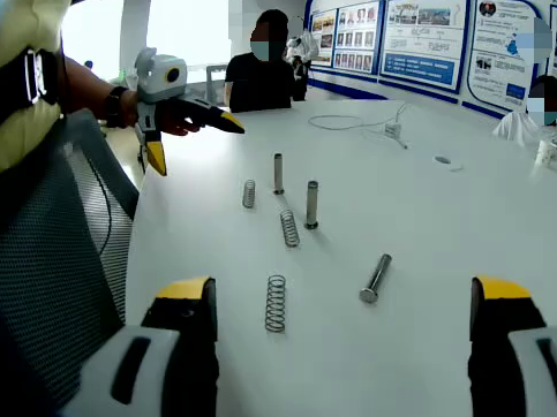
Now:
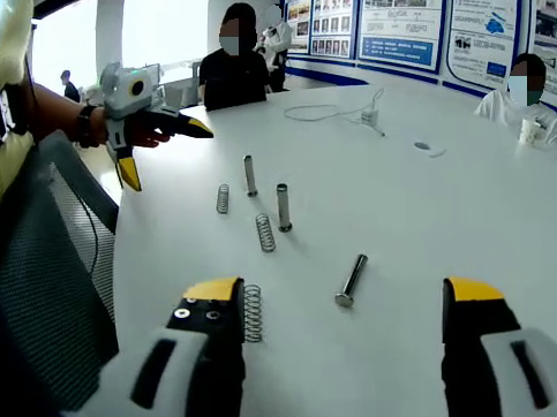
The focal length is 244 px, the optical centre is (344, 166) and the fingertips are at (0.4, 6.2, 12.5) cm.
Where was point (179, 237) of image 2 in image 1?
[201, 227]
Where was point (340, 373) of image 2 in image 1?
[361, 367]
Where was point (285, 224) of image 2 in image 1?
[311, 221]
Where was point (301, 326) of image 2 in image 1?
[324, 318]
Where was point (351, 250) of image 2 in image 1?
[374, 250]
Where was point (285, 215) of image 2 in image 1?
[313, 213]
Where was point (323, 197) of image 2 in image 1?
[348, 200]
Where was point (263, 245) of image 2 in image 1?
[287, 240]
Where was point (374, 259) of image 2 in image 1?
[396, 258]
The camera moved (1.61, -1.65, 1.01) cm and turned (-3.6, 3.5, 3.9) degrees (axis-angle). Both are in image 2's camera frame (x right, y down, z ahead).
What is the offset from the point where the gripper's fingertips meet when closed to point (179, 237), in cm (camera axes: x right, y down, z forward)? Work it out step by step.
In image 1: (201, 227)
Lens distortion: too large to triangulate
Depth by eye: about 23.3 cm
Right of the camera: about -19.7 cm
Down from the camera: about 8.5 cm
From the fingertips = (right, down, depth) - fingertips = (-19.7, 8.5, 23.3) - (0.4, 6.2, 12.5) = (-20.1, 2.3, 10.8) cm
Between the fingers? no
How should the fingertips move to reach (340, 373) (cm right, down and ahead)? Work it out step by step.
In image 1: (361, 367)
Lens distortion: too large to triangulate
Depth by eye: about 13.1 cm
Right of the camera: about -0.3 cm
Down from the camera: about 15.3 cm
From the fingertips = (right, down, depth) - fingertips = (-0.3, 15.3, 13.1) - (0.4, 6.2, 12.5) = (-0.7, 9.1, 0.6) cm
Between the fingers? no
